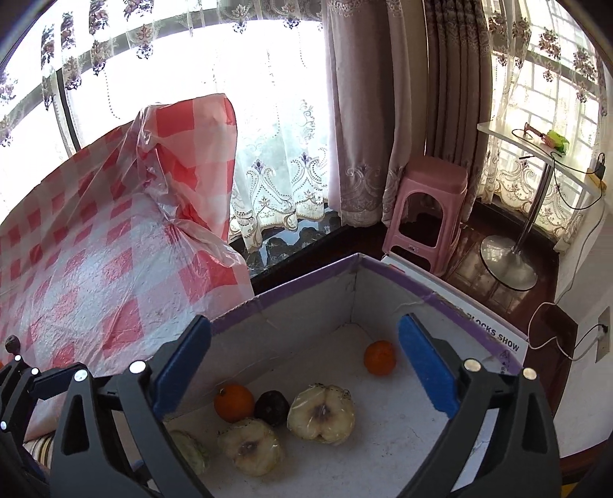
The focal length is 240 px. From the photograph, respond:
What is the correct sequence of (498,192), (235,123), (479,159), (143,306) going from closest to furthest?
1. (143,306)
2. (235,123)
3. (479,159)
4. (498,192)

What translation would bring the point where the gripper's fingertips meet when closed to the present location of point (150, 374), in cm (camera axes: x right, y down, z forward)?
(-5.7, 0.7, -6.7)

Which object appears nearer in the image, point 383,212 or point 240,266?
point 240,266

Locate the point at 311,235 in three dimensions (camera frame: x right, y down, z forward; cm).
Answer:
(2.9, -8.8, 121.5)

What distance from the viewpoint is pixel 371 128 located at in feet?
2.563

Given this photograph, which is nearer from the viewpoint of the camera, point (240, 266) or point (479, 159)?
point (240, 266)

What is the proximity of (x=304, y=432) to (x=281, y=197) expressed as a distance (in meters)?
0.971

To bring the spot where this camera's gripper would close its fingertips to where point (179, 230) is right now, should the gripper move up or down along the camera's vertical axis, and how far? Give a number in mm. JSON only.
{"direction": "up", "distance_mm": 63}

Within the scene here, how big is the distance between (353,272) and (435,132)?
126.5 centimetres

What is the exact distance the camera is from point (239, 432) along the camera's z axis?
0.165 metres

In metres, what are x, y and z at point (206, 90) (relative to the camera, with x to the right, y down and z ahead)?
(-0.317, -0.515, 0.576)

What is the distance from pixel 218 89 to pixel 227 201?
530mm

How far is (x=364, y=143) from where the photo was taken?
0.828 meters

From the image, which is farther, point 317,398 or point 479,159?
point 479,159

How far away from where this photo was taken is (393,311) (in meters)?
0.212

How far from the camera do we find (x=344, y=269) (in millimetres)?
209

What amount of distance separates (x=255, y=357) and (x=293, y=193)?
3.051 ft

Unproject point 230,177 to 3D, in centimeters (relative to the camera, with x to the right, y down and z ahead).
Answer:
(-11.6, -11.5, 33.9)

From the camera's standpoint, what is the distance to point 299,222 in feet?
3.927

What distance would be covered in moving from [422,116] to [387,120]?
1.277 ft

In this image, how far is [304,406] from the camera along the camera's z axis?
185mm

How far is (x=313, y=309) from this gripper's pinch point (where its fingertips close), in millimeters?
96

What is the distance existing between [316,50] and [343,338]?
972 mm

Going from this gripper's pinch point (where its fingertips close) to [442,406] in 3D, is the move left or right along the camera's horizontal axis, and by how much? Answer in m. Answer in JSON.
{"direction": "right", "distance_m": 0.047}

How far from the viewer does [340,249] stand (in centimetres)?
120.6

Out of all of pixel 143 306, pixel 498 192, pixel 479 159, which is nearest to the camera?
pixel 143 306

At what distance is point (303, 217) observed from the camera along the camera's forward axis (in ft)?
3.821
